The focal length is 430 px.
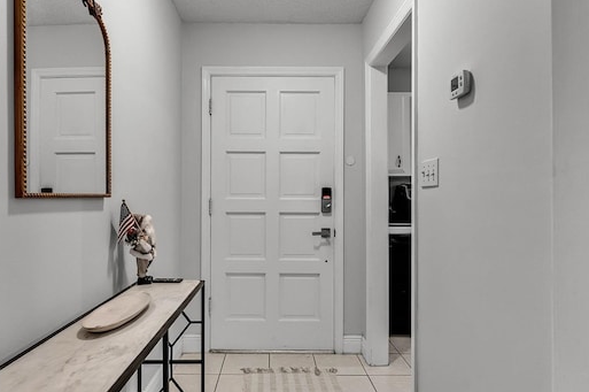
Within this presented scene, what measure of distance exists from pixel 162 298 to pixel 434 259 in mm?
1135

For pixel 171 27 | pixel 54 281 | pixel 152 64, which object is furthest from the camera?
pixel 171 27

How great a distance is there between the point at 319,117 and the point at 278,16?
0.79m

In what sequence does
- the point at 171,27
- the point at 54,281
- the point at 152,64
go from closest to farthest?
1. the point at 54,281
2. the point at 152,64
3. the point at 171,27

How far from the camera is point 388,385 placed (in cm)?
272

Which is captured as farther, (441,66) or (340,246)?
(340,246)

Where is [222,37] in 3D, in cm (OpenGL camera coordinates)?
(-55, 120, -327)

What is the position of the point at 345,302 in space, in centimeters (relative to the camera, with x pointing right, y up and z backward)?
(38, -81, -330)

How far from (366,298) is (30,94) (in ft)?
8.37

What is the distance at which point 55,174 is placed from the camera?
1331 mm

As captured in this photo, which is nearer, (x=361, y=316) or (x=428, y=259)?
(x=428, y=259)

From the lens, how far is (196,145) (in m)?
3.25

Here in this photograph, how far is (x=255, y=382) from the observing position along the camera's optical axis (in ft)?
8.88

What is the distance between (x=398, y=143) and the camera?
396 cm

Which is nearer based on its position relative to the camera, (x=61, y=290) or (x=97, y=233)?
(x=61, y=290)

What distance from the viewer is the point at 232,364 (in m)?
2.99

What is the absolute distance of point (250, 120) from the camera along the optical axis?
10.8 ft

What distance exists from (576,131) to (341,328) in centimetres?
293

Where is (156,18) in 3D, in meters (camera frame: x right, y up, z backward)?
(-0.82, 1.05, -2.53)

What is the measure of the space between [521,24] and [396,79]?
9.88ft

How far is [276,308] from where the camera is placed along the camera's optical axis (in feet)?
10.8

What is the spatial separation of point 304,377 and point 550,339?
200cm

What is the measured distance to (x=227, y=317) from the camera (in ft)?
10.8
